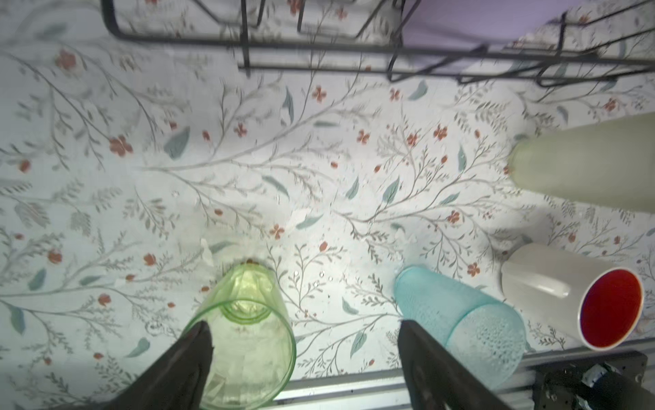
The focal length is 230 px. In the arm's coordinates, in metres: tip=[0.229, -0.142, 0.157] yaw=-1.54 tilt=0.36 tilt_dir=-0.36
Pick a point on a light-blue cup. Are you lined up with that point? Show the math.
Light-blue cup: at (494, 343)
Going straight down, the gripper lands at: (285, 233)
Error right in the image ≈ 0.186 m
Error up in the image ≈ -0.084 m
Image right, in the arm's axes = (cos(yaw), sin(yaw)) = (cos(-1.54), sin(-1.54)) = (0.031, -1.000)
Image up, in the arm's axes = (-sin(yaw), cos(yaw)) = (1.000, 0.031)
Move = error right × image right + error up × image up = 0.186 × (0.031, -1.000) + (-0.084) × (1.000, 0.031) = (-0.078, -0.189) m
Goal = tip + move = (0.229, -0.142) + (-0.078, -0.189) = (0.151, -0.331) m
Length of the move = √((-0.078)² + (-0.189)²) = 0.204 m
Lined up (within 0.02 m)? 0.204 ≥ 0.02, so no
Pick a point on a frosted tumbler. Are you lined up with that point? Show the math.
Frosted tumbler: at (244, 313)
Going straight down, the gripper lands at: (285, 233)
Error right in the image ≈ -0.045 m
Error up in the image ≈ -0.081 m
Image right, in the arm's axes = (cos(yaw), sin(yaw)) = (cos(-1.54), sin(-1.54)) = (0.031, -1.000)
Image up, in the arm's axes = (-sin(yaw), cos(yaw)) = (1.000, 0.031)
Move = error right × image right + error up × image up = -0.045 × (0.031, -1.000) + (-0.081) × (1.000, 0.031) = (-0.082, 0.042) m
Goal = tip + move = (0.229, -0.142) + (-0.082, 0.042) = (0.147, -0.100) m
Length of the move = √((-0.082)² + 0.042²) = 0.092 m
Lined up (within 0.02 m)? 0.092 ≥ 0.02, so no
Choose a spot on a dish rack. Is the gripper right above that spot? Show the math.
Dish rack: at (535, 62)
Going straight down, the gripper lands at: (285, 233)
Error right in the image ≈ 0.296 m
Error up in the image ≈ 0.181 m
Image right, in the arm's axes = (cos(yaw), sin(yaw)) = (cos(-1.54), sin(-1.54)) = (0.031, -1.000)
Image up, in the arm's axes = (-sin(yaw), cos(yaw)) = (1.000, 0.031)
Move = error right × image right + error up × image up = 0.296 × (0.031, -1.000) + 0.181 × (1.000, 0.031) = (0.190, -0.290) m
Goal = tip + move = (0.229, -0.142) + (0.190, -0.290) = (0.419, -0.432) m
Length of the move = √(0.190² + (-0.290)²) = 0.347 m
Lined up (within 0.02 m)? 0.347 ≥ 0.02, so no
